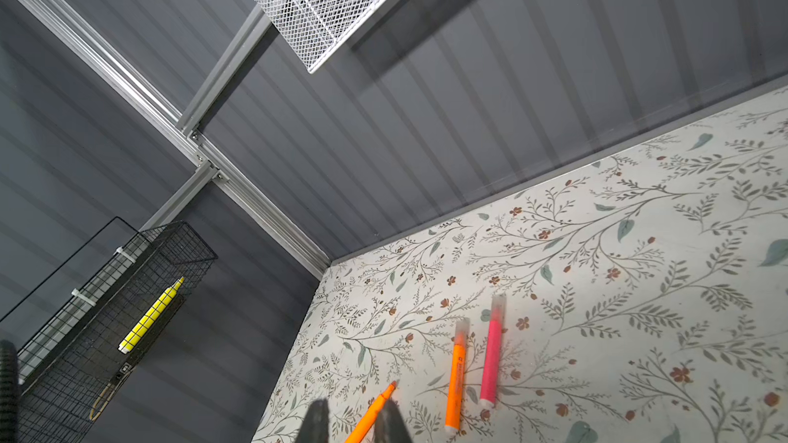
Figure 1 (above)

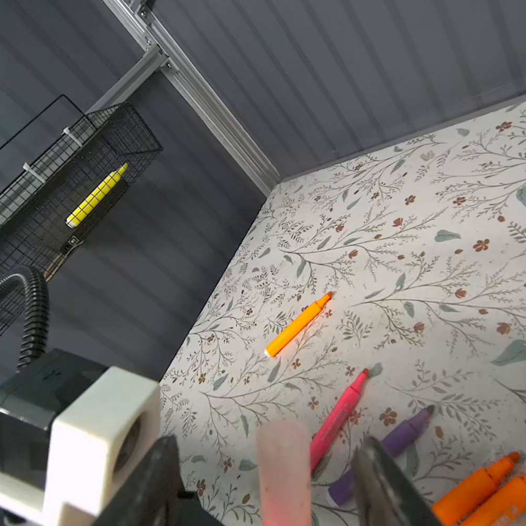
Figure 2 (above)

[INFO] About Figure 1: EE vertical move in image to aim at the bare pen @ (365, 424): Down.
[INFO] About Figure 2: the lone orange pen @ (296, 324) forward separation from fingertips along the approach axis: 13.1 inches.
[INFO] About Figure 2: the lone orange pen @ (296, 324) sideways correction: 1.8 inches to the right.
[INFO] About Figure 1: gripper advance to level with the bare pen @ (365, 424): 9.0 inches.
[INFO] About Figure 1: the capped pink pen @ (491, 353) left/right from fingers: 6.5 inches to the right.
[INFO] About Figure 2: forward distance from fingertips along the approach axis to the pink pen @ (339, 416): 7.5 inches.
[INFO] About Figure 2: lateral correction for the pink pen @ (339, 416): Right.
